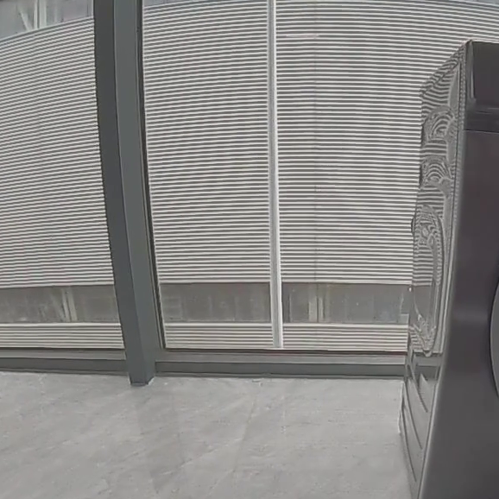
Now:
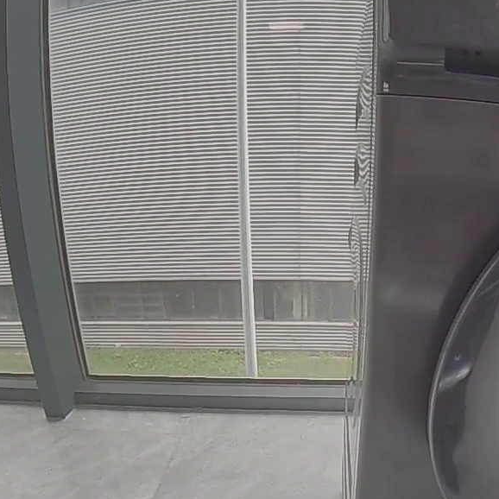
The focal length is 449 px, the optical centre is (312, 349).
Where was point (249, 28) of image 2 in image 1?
[319, 54]
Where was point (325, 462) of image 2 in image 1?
[385, 412]
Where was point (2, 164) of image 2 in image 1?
[108, 159]
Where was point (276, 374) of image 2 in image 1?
[343, 346]
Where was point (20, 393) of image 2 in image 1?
[103, 363]
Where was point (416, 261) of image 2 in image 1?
[484, 229]
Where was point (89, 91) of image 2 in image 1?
[180, 100]
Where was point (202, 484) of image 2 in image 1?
[283, 428]
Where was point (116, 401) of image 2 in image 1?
[192, 369]
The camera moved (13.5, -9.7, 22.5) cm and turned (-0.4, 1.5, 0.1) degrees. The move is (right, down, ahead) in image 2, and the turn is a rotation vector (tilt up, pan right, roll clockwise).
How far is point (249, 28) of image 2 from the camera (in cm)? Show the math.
Match in image 1: (319, 54)
Lens distortion: too large to triangulate
Estimated depth ≈ 90.7 cm
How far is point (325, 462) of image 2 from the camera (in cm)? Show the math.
Match in image 1: (385, 412)
Lens distortion: small
Without the rotation = (385, 412) rotated by (0.4, -1.5, -0.1) degrees = (373, 408)
Parallax in y = 408 − 462 = -54 px
Pixels from centre = 408 − 349 = 59 px
Depth = (focal length × move down − pixels from centre × move ahead) / parallax = (449 × (-9.7) − 59 × 22.5) / (-54) = (-4355.3 − 1327.5) / (-54) = -5682.8 / (-54) = 105.2 cm
